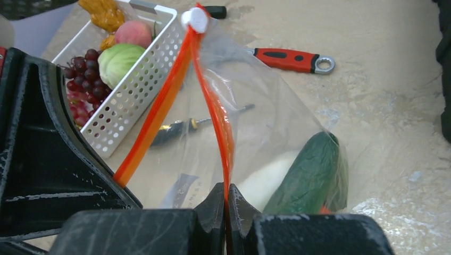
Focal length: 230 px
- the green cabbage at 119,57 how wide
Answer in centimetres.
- My estimate is 7.8 centimetres.
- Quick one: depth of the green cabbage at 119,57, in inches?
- Estimated at 15.2 inches.
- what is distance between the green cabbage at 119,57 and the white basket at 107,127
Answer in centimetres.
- About 12.1 centimetres apart.
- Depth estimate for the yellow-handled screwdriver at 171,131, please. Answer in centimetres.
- About 40.0 centimetres.
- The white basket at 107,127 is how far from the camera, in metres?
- The depth is 0.373 metres.
